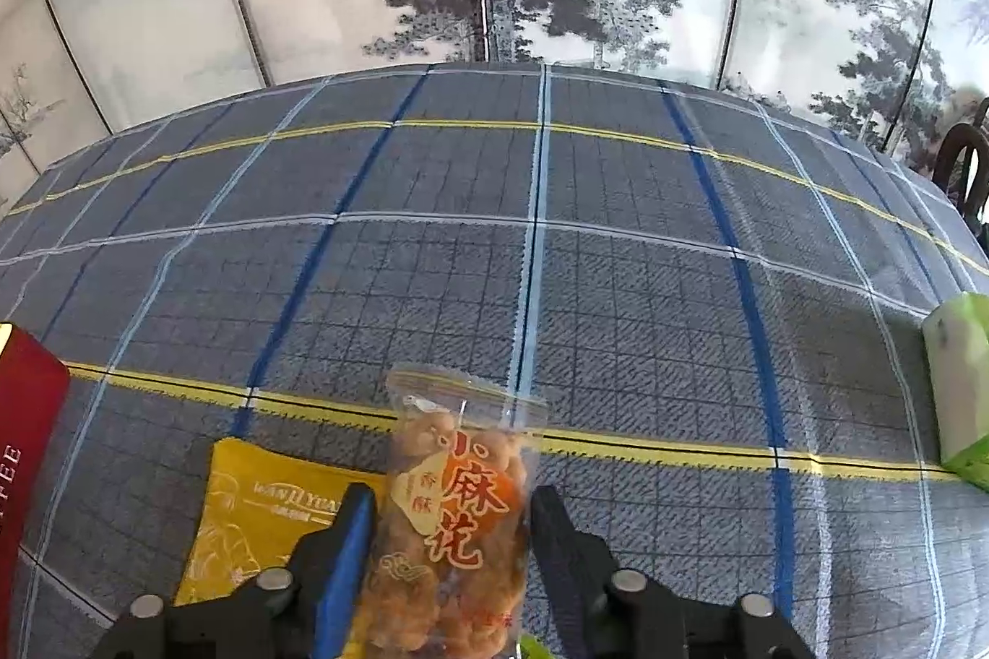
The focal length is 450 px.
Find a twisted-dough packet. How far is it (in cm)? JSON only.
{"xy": [441, 599], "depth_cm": 9.5}
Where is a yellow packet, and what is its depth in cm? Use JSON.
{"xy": [264, 498], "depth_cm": 13.0}
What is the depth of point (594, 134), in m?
0.252
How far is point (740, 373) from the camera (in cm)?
15.4
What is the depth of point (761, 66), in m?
0.578
